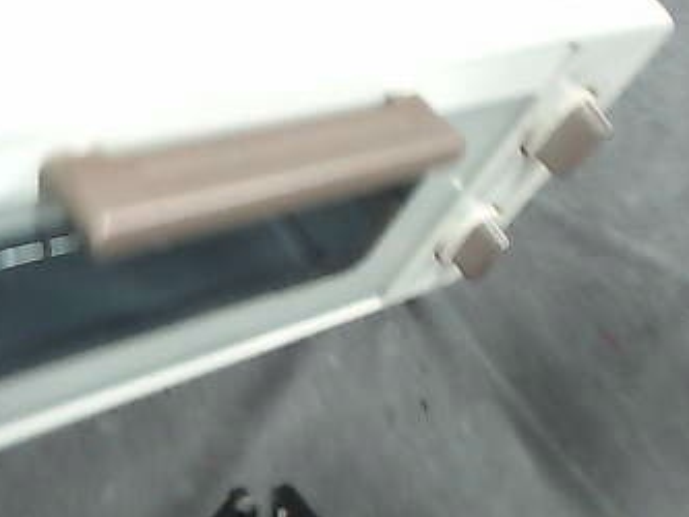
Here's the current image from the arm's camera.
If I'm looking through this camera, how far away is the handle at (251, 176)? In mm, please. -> 254 millimetres
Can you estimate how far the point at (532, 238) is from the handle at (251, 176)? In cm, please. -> 39.8 centimetres
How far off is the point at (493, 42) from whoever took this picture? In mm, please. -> 326 millimetres
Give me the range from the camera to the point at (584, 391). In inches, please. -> 21.7 inches
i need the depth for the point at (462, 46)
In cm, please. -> 31.6 centimetres
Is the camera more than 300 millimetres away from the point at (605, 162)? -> Yes
